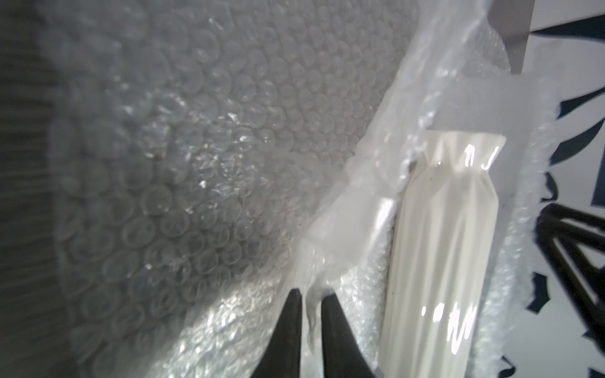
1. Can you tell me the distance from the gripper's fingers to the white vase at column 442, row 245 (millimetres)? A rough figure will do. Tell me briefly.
87 mm away.
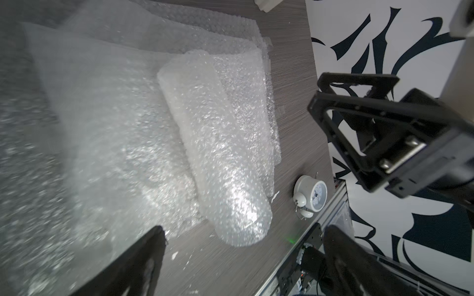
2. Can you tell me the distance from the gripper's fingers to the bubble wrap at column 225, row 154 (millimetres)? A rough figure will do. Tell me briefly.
129 mm away.
